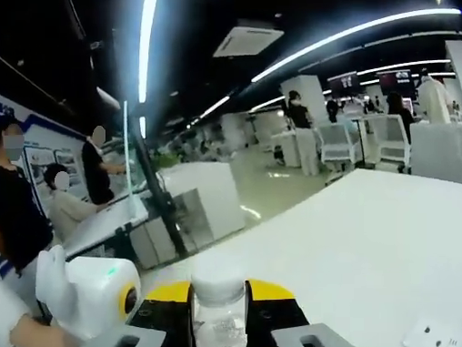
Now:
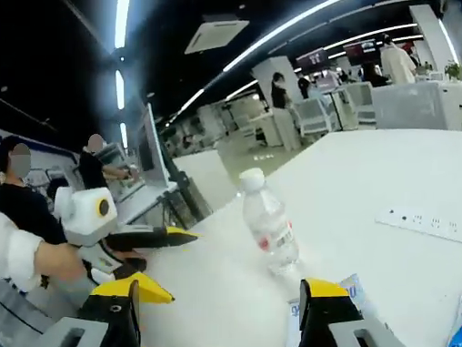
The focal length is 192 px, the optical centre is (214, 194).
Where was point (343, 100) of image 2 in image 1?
[367, 130]
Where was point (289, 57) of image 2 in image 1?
[320, 78]
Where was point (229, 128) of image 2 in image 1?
[249, 141]
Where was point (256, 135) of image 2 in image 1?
[275, 152]
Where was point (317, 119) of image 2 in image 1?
[341, 147]
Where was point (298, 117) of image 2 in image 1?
[321, 140]
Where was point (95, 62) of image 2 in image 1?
[116, 50]
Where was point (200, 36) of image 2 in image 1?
[231, 40]
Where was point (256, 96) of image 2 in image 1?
[280, 113]
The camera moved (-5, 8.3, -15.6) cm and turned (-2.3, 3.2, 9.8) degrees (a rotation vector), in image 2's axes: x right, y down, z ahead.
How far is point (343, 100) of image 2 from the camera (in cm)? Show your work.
In image 1: (367, 130)
Lens distortion: too large to triangulate
Depth by eye ≈ 290.2 cm
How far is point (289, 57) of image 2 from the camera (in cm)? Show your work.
In image 1: (320, 78)
Lens distortion: too large to triangulate
Depth by eye ≈ 399.0 cm
